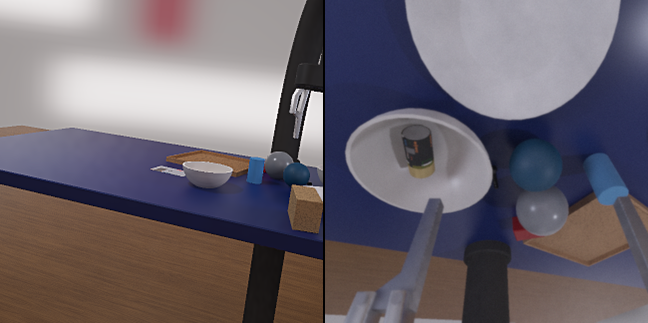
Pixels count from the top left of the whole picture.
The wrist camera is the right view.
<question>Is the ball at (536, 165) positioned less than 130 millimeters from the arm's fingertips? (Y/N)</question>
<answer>Y</answer>
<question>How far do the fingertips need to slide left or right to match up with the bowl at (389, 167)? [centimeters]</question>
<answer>left 14.1</answer>
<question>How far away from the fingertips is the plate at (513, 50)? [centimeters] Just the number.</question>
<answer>12.4</answer>
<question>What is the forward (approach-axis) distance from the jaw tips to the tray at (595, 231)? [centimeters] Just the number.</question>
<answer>10.3</answer>
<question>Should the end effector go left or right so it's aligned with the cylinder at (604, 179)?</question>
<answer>right</answer>
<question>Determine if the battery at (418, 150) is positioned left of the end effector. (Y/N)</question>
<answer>Y</answer>
